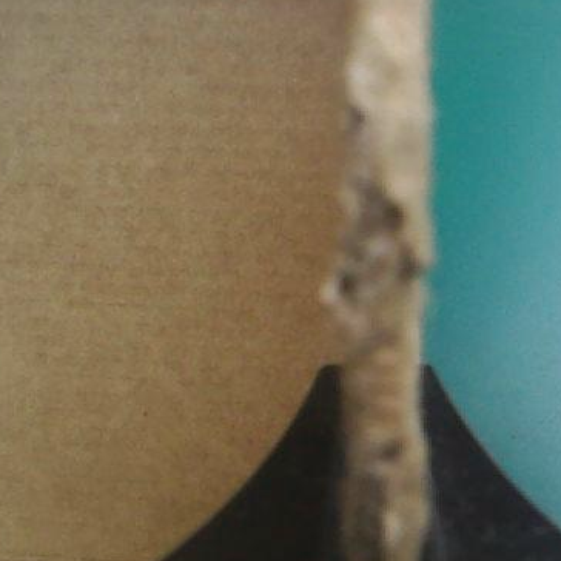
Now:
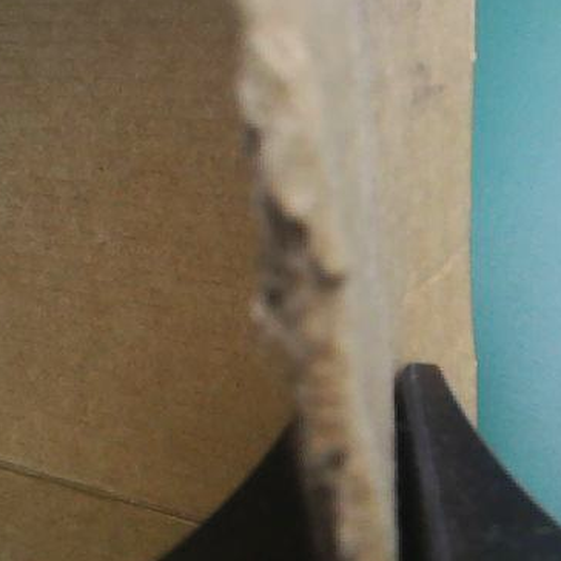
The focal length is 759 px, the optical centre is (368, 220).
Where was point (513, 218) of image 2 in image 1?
[481, 208]
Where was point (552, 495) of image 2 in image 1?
[490, 418]
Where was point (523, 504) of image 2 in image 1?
on the gripper
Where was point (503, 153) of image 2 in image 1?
[478, 159]
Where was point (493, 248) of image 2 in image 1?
[463, 231]
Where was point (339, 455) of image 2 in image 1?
on the gripper
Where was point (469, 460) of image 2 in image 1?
on the gripper
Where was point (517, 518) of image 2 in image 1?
on the gripper
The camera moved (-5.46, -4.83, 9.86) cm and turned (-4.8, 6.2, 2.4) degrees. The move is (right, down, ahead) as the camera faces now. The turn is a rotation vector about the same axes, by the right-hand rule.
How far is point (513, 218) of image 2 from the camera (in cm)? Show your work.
In image 1: (481, 208)
Lens distortion: small
With the camera's turn undone = (481, 208) rotated by (4.8, -6.2, -2.4) degrees = (396, 142)
Disparity in x = 396 - 513 = -117 px
Pixels from centre = 396 - 368 = 28 px
Depth = (focal length * move right - pixels from centre * move ahead) / disparity = (759 * (-5.46) - 28 * 9.86) / (-117) = (-4144.14 - 276.08) / (-117) = -4420.22 / (-117) = 37.8 cm
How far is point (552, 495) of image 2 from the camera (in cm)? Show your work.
In image 1: (490, 418)
Lens distortion: small
With the camera's turn undone = (490, 418) rotated by (4.8, -6.2, -2.4) degrees = (412, 346)
Disparity in y = 346 - 495 = -149 px
Pixels from centre = 346 - 220 = 126 px
Depth = (focal length * move down - pixels from centre * move ahead) / disparity = (759 * (-4.83) - 126 * 9.86) / (-149) = (-3665.97 - 1242.36) / (-149) = -4908.33 / (-149) = 32.9 cm
